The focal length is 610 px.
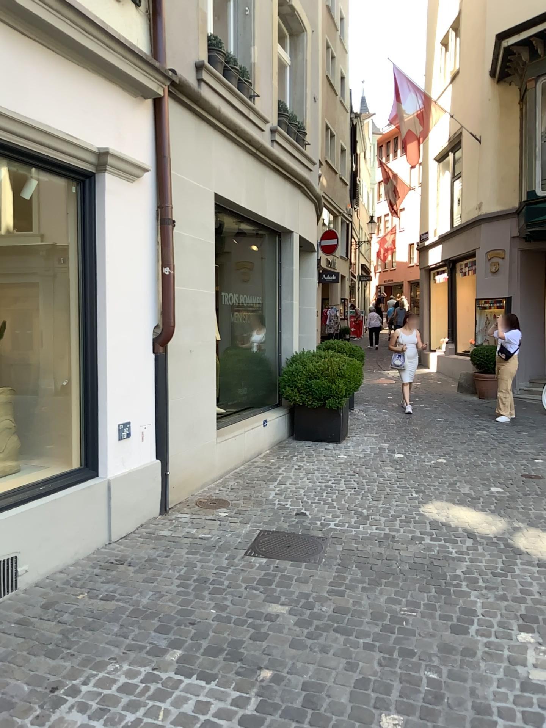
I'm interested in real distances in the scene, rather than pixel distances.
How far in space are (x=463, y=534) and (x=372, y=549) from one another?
77cm

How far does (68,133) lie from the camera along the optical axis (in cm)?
362

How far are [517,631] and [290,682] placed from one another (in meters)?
1.25

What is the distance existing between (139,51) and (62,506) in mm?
3061

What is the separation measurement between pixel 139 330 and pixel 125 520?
4.55 feet

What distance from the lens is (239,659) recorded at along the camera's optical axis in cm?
277

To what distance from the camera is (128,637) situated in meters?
2.93

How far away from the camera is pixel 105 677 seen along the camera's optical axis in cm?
262

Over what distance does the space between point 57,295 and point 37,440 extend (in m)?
1.13

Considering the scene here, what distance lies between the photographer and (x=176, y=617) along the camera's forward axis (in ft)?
10.3

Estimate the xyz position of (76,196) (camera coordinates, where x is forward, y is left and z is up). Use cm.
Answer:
(411, 134, 112)

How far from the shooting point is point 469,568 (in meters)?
3.83

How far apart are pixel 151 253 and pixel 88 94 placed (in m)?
1.21

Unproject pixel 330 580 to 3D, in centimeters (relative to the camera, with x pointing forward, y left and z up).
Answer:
(362, -33, -130)

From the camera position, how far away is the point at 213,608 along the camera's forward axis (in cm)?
323

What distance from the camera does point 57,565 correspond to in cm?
366

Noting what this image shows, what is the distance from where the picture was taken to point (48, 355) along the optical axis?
4594 mm

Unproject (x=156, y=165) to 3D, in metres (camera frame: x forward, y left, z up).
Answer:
(4.60, 0.89, 1.50)
